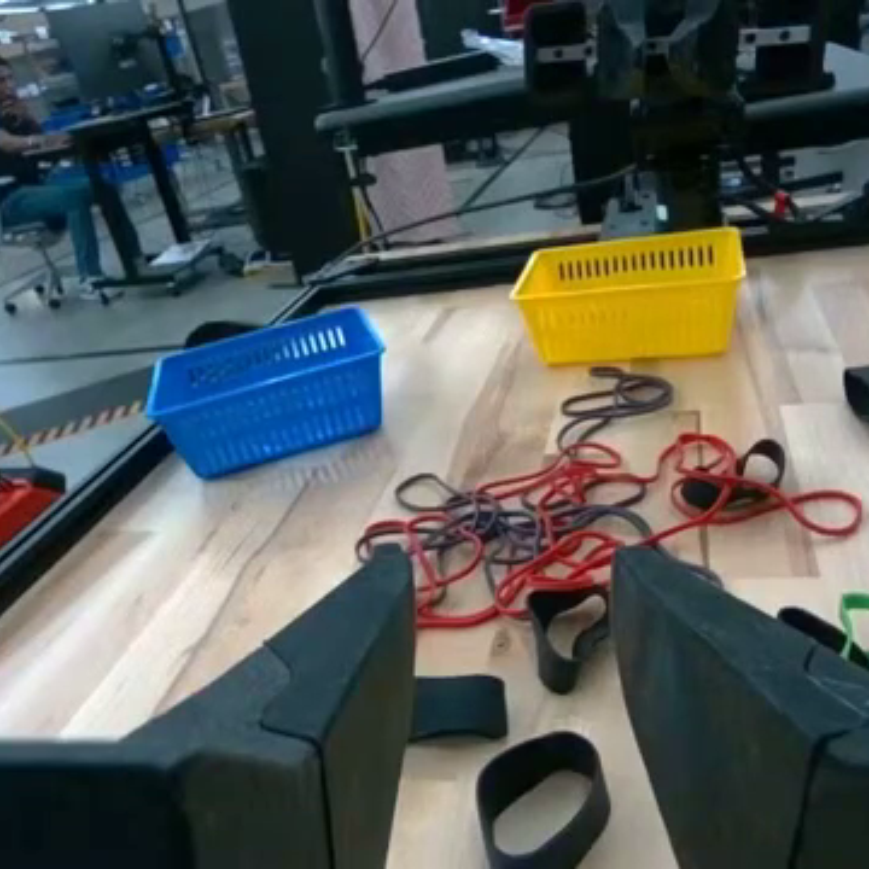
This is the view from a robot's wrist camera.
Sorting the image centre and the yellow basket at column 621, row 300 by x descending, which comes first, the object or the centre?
The object

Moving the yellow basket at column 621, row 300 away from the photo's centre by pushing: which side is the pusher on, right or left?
Left

